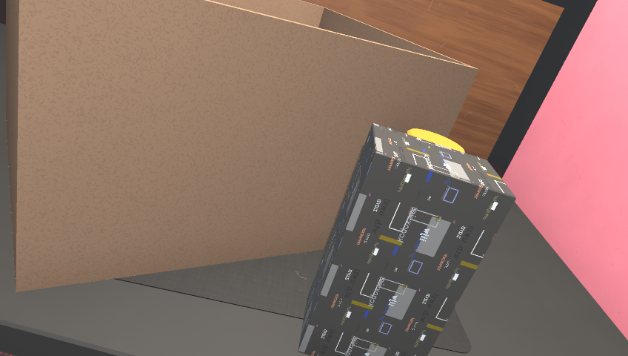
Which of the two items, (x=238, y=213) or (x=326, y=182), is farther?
(x=326, y=182)

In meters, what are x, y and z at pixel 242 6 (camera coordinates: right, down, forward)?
(-0.098, -0.234, 0.583)

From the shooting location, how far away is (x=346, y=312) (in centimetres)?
30.7

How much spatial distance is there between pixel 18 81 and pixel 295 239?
0.880 ft

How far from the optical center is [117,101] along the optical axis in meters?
0.271

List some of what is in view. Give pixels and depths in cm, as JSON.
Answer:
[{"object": "box", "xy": [402, 248], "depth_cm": 28.1}]

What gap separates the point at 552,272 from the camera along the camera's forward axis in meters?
0.583

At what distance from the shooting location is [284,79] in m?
0.329

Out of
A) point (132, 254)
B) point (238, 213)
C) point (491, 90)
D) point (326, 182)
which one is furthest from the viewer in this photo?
point (491, 90)

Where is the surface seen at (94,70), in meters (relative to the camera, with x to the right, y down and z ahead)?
(-0.131, -0.065, 0.255)

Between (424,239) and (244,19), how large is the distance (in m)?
0.189

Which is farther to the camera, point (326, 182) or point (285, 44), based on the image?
point (326, 182)

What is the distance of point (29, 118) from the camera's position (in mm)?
250

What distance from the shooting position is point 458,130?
97.2cm

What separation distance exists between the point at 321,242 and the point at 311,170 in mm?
98

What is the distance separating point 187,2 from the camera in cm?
26.4

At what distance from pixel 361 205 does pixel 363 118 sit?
145mm

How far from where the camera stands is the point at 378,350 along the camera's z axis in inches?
12.50
